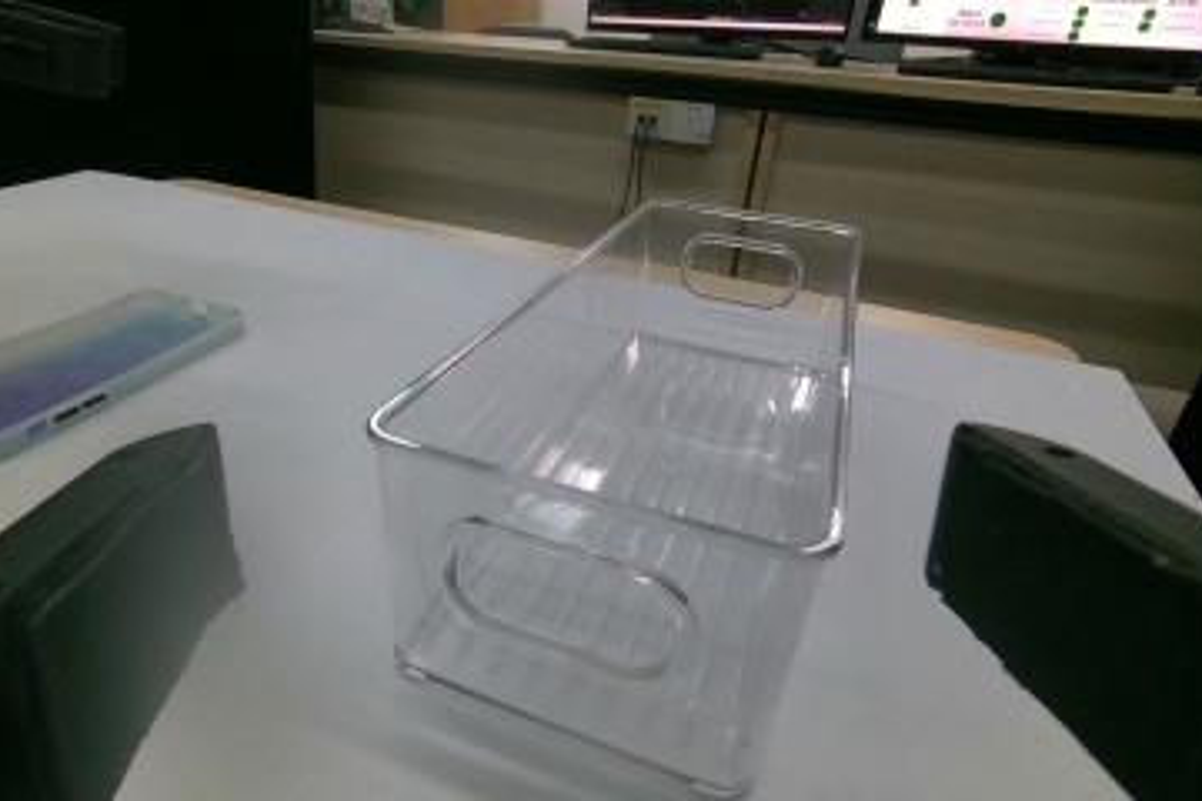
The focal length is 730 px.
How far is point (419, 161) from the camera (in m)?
1.70
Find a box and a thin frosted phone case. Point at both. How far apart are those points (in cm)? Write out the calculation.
Box: pixel (616, 445), depth ≈ 29.1 cm
Thin frosted phone case: pixel (1, 395), depth ≈ 30.4 cm
Difference across the image ≈ 25.8 cm
Depth difference = 30.4 - 29.1 = 1.3 cm
Straight-line distance = √(difference across the image² + depth difference²) = √(25.8² + 1.3²) = 25.8 cm
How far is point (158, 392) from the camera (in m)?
0.32
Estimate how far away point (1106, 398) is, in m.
0.34
